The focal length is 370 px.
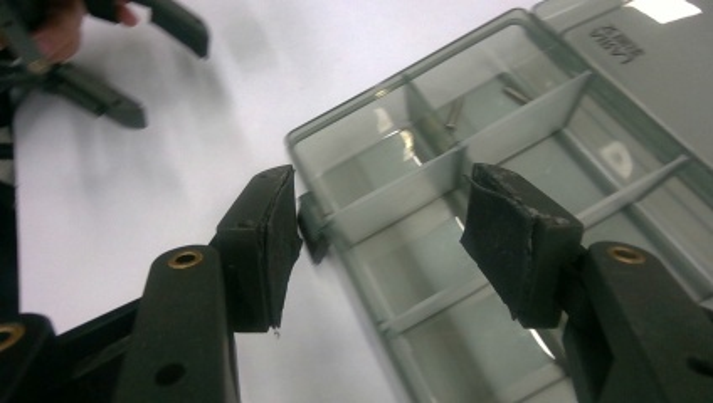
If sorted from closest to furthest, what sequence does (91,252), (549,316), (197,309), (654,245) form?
(197,309), (549,316), (654,245), (91,252)

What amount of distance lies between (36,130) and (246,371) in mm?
262

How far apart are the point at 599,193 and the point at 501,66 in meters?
0.089

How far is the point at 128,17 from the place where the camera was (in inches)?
9.28

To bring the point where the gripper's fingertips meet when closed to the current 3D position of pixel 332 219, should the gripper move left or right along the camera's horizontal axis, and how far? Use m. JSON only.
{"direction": "left", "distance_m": 0.019}

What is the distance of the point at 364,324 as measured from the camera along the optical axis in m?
0.172

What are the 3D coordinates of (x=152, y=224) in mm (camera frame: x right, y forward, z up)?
(-124, 222, -14)

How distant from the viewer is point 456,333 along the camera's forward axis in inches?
6.42

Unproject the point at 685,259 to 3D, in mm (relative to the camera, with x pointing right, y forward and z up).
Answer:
(140, 154, -25)

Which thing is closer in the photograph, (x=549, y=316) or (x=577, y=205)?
(x=549, y=316)

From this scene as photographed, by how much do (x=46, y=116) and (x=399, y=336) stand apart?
31.7 cm

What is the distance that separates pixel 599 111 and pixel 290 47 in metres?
0.193

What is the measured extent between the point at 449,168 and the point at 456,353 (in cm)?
8.2

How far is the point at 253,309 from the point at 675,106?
7.89 inches

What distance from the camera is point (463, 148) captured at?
15.2cm

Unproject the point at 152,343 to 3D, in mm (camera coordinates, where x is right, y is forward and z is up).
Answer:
(-30, 54, -21)

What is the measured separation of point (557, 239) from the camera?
74 millimetres

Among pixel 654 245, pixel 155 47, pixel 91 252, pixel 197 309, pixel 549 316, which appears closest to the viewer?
pixel 197 309

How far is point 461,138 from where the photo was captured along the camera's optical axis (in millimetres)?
198

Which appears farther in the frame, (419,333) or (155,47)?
(155,47)

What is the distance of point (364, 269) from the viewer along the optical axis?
0.600ft

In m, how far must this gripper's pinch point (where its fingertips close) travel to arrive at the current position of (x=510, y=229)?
0.039

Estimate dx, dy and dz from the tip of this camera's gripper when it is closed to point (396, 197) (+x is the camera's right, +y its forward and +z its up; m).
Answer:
(0.009, 0.053, 0.008)

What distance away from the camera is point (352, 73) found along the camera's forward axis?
0.233 meters

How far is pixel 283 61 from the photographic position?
0.822ft

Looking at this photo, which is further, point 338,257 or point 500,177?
point 338,257

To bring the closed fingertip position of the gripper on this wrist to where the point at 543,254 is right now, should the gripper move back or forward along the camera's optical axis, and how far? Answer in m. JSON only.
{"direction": "back", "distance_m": 0.038}
